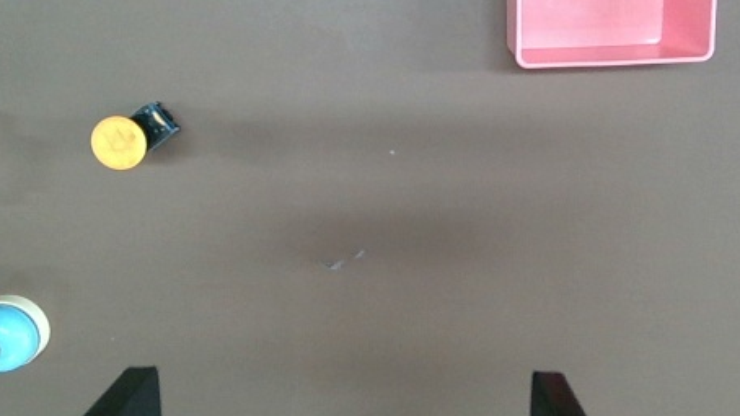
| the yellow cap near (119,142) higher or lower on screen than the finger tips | higher |
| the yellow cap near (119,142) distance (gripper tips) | 0.344 m |
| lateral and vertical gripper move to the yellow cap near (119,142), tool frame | left by 0.181 m and up by 0.037 m |
